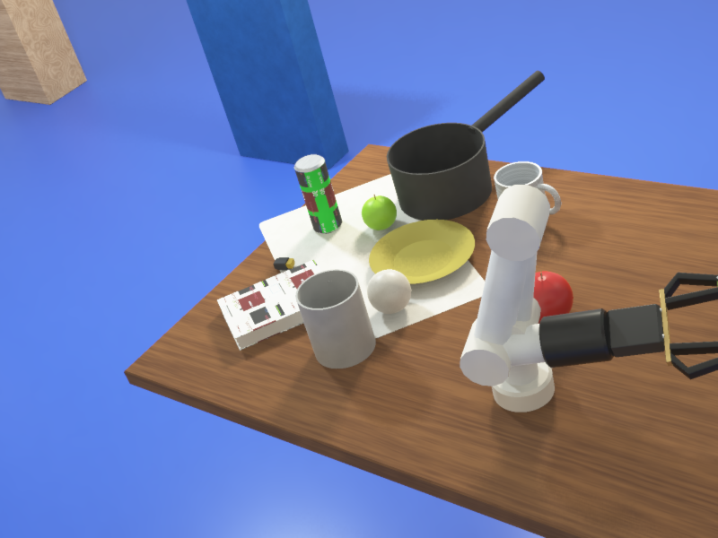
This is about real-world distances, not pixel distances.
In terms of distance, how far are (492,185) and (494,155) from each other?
1373mm

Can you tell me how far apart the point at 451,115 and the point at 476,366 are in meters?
2.241

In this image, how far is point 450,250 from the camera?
1.566m

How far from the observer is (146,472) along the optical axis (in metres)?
2.266

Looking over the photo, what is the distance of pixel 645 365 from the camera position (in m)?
1.268

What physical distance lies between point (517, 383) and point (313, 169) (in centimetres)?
56.5

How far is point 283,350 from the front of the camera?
57.81 inches

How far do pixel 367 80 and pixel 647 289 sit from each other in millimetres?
2469

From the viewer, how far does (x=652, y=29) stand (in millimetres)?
3494

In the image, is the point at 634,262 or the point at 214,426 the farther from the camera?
the point at 214,426

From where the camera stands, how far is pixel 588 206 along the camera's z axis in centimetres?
158.3

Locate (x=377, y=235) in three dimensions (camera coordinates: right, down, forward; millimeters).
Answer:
(31, -57, 1658)

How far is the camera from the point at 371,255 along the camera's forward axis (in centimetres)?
157.9

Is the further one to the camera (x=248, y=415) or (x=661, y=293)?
(x=248, y=415)

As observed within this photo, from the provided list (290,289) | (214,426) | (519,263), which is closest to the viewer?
(519,263)

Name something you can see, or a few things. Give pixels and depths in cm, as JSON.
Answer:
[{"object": "ball", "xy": [389, 291], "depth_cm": 143.3}, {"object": "plug", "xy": [284, 263], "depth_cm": 162.9}]

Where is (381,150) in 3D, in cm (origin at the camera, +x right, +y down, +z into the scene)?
(4.4, -23.1, 189.6)

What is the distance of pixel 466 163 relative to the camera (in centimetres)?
159.6
